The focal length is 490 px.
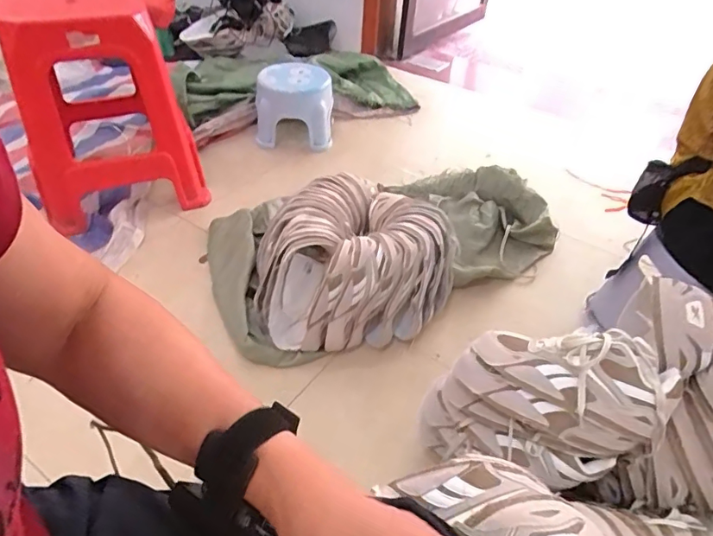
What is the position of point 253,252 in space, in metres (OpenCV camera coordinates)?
(-0.238, -0.035, 1.131)

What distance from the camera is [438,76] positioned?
73.41 inches

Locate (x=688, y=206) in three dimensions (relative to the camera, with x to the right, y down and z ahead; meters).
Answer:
(0.577, -0.107, 0.851)

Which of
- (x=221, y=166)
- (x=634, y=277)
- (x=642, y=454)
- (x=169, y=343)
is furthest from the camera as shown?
(x=221, y=166)

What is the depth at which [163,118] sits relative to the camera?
1123 millimetres

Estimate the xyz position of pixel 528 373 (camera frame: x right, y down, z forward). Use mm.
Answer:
(216, 133, 615)

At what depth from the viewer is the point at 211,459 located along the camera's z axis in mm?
286

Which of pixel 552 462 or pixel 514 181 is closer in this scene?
pixel 552 462

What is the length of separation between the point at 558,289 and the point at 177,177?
936 mm

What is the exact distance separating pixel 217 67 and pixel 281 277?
1141mm

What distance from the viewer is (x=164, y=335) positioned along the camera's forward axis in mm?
307

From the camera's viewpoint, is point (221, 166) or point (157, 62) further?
point (221, 166)

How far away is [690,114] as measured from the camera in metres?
0.899

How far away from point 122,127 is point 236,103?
350 mm

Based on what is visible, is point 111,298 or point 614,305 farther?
point 614,305

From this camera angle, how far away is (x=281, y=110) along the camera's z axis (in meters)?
1.367

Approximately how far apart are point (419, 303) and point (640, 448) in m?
0.492

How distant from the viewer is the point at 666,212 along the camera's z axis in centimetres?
89.8

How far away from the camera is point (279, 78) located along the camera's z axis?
1.358 meters

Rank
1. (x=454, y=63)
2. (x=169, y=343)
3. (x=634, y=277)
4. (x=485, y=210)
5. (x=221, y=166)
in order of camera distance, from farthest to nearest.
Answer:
1. (x=454, y=63)
2. (x=221, y=166)
3. (x=485, y=210)
4. (x=634, y=277)
5. (x=169, y=343)

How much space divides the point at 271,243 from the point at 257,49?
40.85 inches

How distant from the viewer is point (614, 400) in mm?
556

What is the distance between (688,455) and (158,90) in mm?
1153
